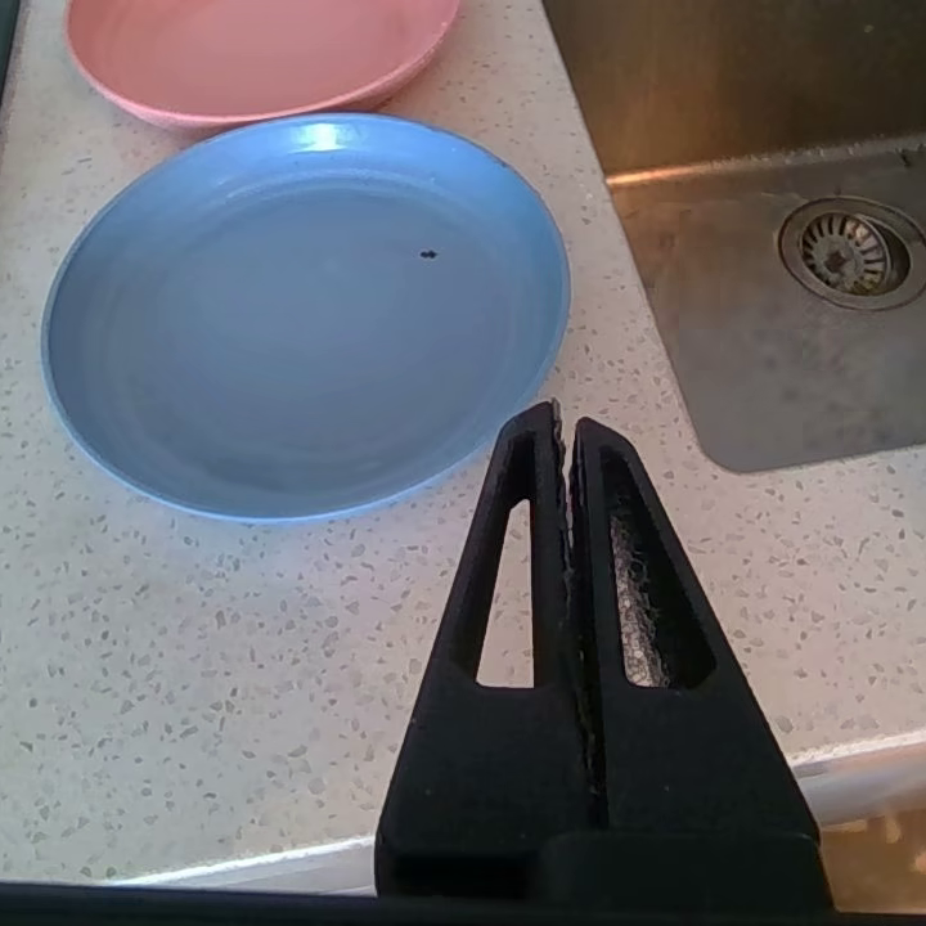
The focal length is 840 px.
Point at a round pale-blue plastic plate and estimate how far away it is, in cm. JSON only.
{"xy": [306, 309], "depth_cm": 34.6}
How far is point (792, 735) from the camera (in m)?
0.26
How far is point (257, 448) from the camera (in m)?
0.31
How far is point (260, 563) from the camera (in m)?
0.29
